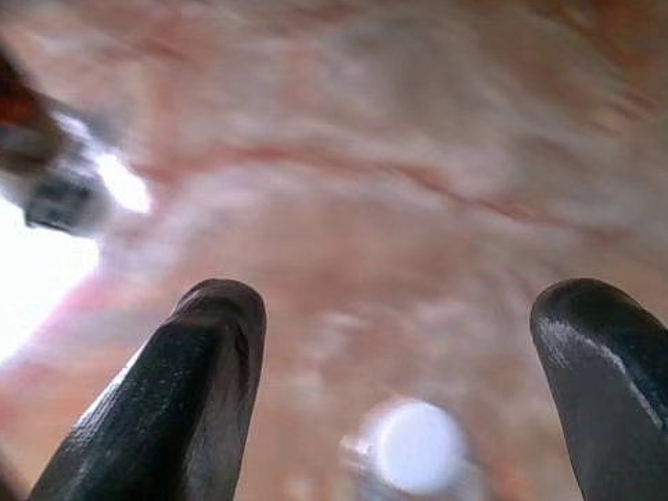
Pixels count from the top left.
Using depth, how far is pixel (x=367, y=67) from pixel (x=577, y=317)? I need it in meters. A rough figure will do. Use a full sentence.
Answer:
The segment joining pixel (x=367, y=67) and pixel (x=577, y=317) has a length of 0.41 m.
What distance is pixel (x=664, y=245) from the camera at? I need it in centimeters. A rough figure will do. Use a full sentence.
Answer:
From where the picture was taken, pixel (x=664, y=245) is about 33 cm away.
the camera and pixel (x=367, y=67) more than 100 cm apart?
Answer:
no
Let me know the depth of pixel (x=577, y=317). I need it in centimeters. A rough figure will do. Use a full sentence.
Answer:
Looking through the camera, pixel (x=577, y=317) is about 9 cm away.
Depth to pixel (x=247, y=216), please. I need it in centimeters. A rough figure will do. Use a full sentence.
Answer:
From where the picture was taken, pixel (x=247, y=216) is about 40 cm away.
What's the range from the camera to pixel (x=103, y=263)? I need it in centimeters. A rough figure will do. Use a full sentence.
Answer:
Pixel (x=103, y=263) appears at a camera distance of 40 cm.
